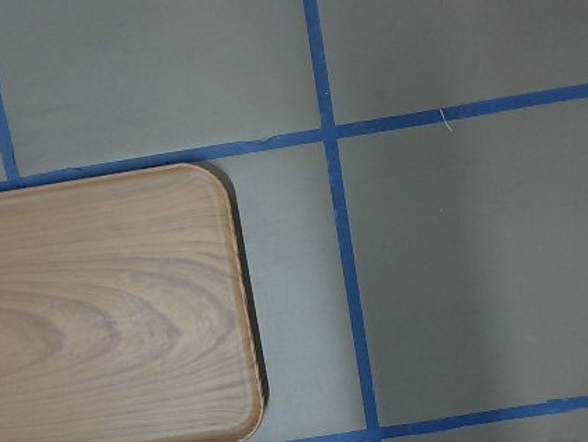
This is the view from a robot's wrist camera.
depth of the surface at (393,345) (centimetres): 49.8
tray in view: Yes.
